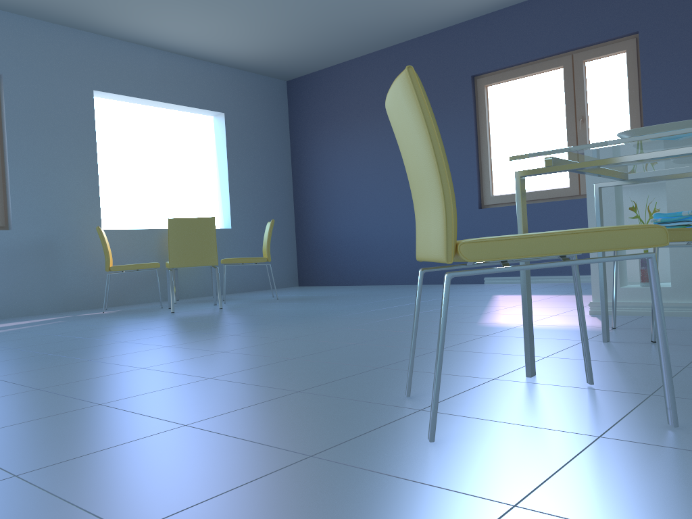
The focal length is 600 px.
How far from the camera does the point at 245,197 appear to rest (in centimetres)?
673

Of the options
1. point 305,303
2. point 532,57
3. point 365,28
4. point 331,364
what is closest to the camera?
point 331,364

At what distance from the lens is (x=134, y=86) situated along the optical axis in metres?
5.74

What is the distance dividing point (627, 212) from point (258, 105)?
4.81m

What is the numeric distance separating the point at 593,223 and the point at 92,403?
232 cm

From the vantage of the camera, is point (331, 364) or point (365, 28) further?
point (365, 28)

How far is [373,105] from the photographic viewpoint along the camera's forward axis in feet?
21.1

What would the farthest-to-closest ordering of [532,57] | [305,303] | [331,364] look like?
[532,57], [305,303], [331,364]

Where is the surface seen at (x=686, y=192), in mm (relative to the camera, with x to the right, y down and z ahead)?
(1476, -289, 2600)

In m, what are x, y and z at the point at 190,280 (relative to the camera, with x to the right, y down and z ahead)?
(-1.59, 0.21, 6.14)

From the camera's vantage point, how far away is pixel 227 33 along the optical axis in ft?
18.5

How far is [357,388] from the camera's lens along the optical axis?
1.59m

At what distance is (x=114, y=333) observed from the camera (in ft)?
10.7

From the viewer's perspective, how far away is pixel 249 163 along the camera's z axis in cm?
679

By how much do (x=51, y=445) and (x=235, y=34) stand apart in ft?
16.9

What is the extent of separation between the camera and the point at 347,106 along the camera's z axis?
21.9ft

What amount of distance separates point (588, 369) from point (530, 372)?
172 mm

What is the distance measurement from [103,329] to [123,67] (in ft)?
10.4

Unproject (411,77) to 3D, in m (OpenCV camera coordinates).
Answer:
(0.12, -0.34, 1.11)

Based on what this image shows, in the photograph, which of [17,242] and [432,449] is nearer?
[432,449]

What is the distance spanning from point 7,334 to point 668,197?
11.8ft

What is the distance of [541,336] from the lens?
2.29 m

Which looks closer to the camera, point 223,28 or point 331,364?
point 331,364
